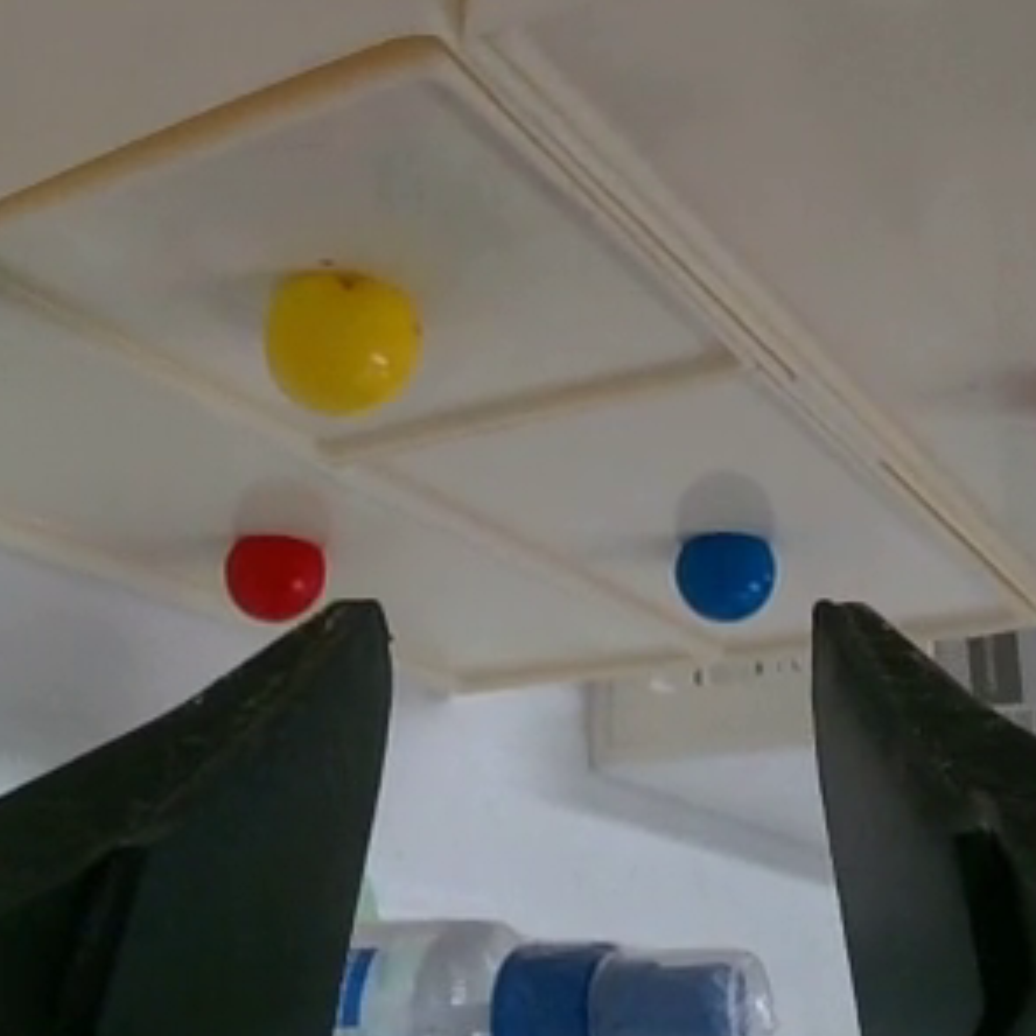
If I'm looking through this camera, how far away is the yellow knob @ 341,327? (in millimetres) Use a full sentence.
From where the picture was taken, the yellow knob @ 341,327 is about 167 millimetres away.
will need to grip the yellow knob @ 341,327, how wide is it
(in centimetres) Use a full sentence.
The physical width of the yellow knob @ 341,327 comes out to 1.9 centimetres.
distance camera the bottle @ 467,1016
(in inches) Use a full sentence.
Looking through the camera, the bottle @ 467,1016 is about 8.7 inches away.
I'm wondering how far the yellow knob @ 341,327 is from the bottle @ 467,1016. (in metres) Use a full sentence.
The distance separating the bottle @ 467,1016 and the yellow knob @ 341,327 is roughly 0.119 metres.
